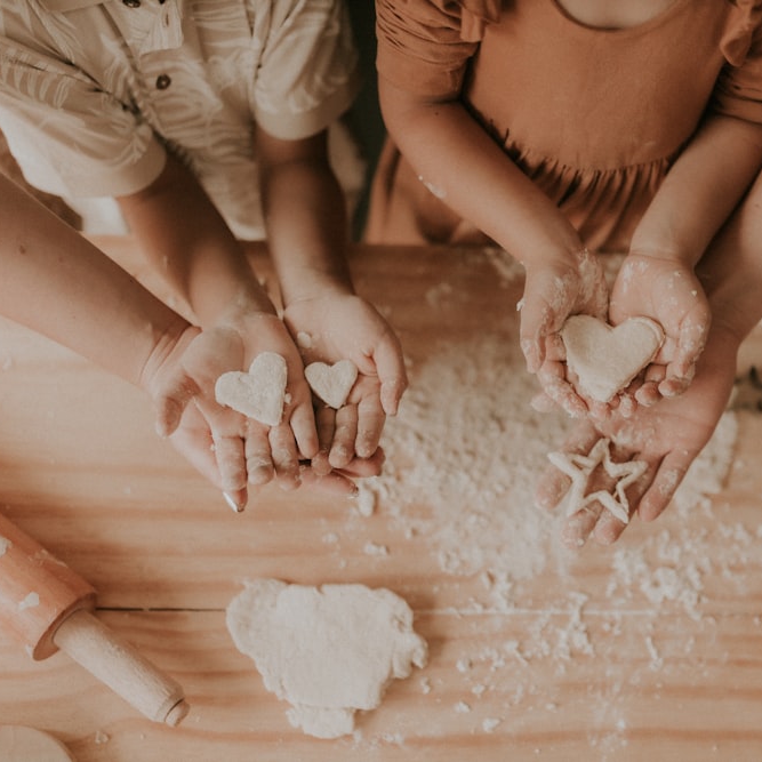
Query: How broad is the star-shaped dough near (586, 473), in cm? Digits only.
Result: 5.8
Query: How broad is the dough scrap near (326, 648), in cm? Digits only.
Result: 12.5
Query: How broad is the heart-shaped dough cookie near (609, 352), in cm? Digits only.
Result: 6.3
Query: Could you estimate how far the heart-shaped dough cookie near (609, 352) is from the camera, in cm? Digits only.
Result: 70.0
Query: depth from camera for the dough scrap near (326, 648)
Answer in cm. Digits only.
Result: 69.9
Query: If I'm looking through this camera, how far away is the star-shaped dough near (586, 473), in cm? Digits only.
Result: 71.0
